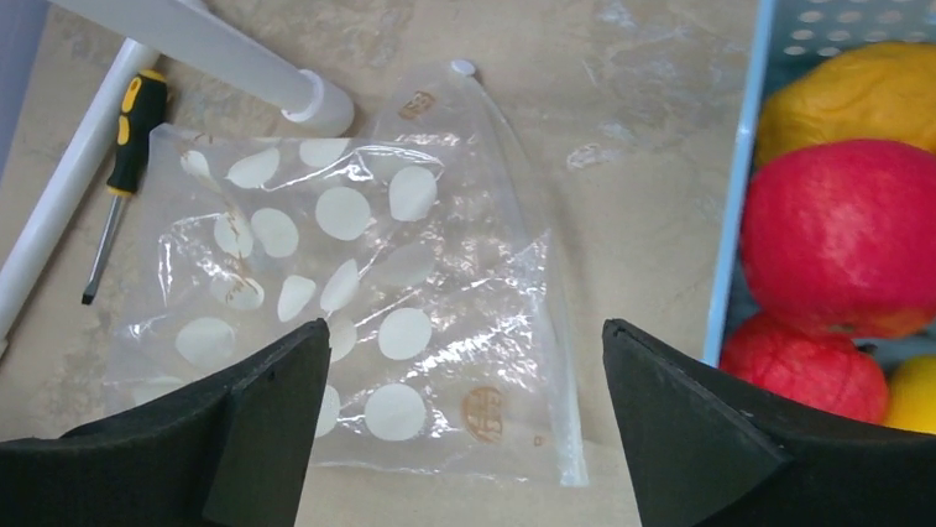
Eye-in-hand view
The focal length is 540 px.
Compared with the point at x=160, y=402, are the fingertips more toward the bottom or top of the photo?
top
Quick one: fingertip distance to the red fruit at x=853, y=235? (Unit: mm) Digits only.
141
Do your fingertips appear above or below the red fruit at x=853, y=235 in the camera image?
below
